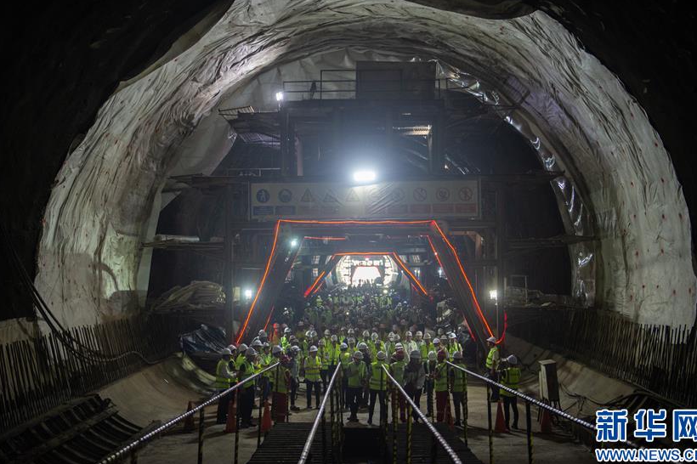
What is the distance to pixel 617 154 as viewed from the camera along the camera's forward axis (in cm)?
1362

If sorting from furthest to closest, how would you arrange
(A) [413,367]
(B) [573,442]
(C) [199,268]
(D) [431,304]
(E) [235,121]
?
(D) [431,304] → (C) [199,268] → (E) [235,121] → (A) [413,367] → (B) [573,442]

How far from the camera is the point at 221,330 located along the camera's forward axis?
886 inches

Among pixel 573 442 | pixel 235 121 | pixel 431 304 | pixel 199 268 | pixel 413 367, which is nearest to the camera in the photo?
pixel 573 442

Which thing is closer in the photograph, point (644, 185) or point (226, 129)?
point (644, 185)

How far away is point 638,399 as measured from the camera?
1129 cm

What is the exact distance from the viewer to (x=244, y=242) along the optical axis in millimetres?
22761

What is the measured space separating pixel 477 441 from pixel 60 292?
9234 millimetres

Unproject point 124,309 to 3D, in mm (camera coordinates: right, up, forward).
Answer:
(-6156, -2137, 16150)

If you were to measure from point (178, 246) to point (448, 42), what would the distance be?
9.92 metres

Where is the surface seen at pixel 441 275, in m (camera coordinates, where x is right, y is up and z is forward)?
(5.98, -2.81, 37.81)

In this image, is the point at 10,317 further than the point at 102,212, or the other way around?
the point at 102,212

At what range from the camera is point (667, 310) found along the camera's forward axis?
11.7 m

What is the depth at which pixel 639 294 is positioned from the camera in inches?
525

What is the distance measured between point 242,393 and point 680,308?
9344mm

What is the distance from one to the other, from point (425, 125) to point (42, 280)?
12.9m

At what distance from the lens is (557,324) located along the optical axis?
1843cm

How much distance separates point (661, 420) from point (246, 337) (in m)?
10.6

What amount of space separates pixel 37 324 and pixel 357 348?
297 inches

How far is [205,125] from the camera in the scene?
18.8 meters

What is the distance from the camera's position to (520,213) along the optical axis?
22.7 metres

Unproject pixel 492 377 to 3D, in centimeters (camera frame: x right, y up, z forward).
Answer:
(348, -352, 1425)

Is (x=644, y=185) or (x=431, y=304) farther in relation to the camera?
(x=431, y=304)
